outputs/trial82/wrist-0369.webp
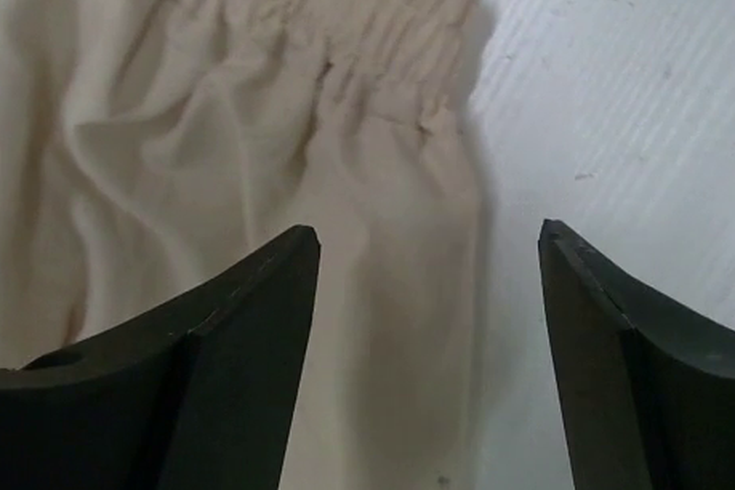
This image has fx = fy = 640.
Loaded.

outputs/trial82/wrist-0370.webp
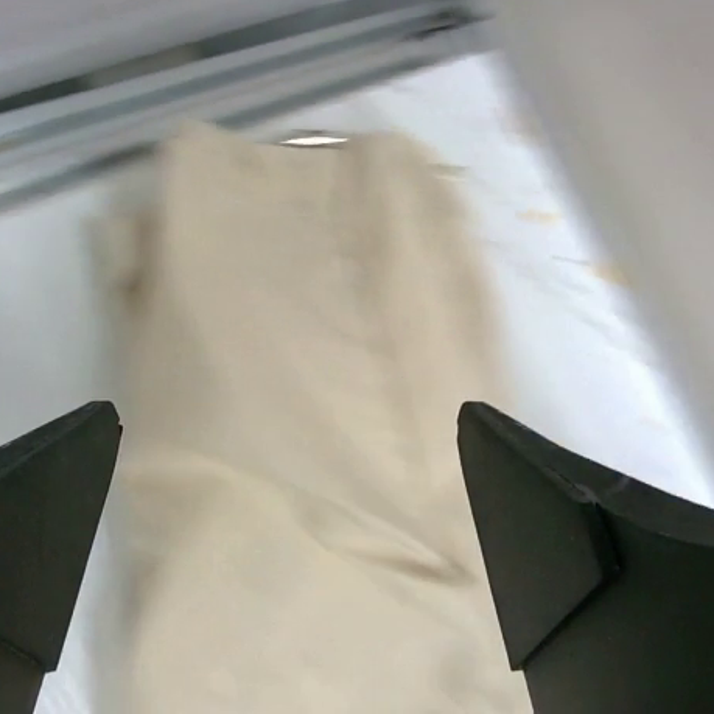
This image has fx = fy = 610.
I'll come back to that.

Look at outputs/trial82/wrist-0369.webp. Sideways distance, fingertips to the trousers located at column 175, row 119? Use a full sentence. The TCP must translate sideways to align with the trousers located at column 175, row 119, by 8.5 centimetres left.
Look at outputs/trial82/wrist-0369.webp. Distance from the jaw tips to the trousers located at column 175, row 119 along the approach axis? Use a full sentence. Along the tool axis, the trousers located at column 175, row 119 sits beyond the tool tip by 6.1 centimetres.
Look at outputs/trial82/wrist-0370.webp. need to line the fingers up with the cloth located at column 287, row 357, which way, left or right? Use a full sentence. With the gripper as reference, the cloth located at column 287, row 357 sits to the left.
